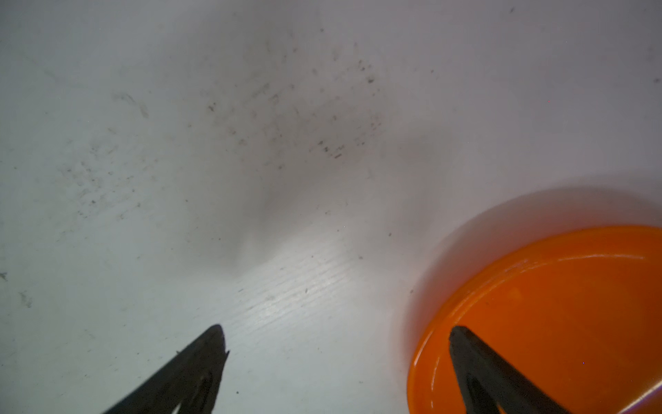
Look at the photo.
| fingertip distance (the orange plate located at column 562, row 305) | 0.110 metres |
